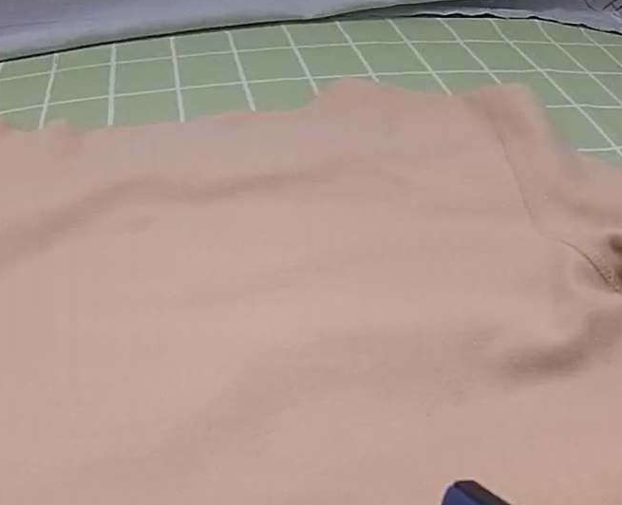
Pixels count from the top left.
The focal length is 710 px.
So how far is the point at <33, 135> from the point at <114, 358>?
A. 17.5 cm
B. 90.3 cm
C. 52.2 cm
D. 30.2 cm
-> A.
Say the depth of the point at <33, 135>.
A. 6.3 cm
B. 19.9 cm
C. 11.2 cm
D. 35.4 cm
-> D.
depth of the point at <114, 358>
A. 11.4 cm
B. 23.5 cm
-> B.
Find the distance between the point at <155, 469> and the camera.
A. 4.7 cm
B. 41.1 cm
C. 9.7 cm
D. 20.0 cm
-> D.
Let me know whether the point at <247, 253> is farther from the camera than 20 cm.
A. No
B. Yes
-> B.
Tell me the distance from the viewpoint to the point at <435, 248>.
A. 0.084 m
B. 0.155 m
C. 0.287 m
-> C.
